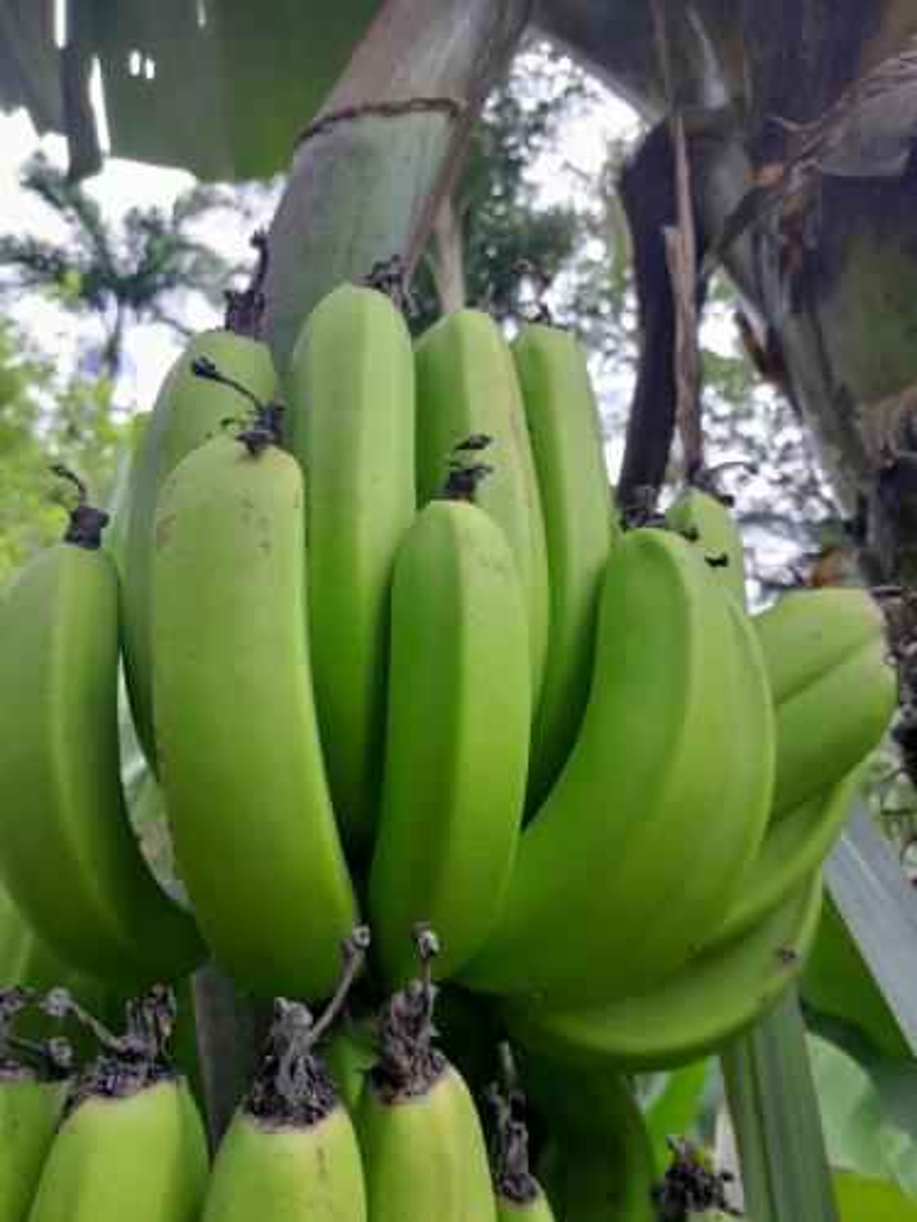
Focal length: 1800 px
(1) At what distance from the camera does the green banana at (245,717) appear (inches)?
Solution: Approximately 18.2 inches
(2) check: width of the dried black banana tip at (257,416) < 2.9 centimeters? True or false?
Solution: True
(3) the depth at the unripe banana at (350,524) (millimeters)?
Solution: Approximately 512 millimeters
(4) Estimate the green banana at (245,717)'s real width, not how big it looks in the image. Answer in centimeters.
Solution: Approximately 4.1 centimeters
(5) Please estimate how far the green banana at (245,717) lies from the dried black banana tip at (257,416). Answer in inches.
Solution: Approximately 4.0 inches
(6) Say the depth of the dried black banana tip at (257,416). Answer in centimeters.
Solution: Approximately 52.1 centimeters
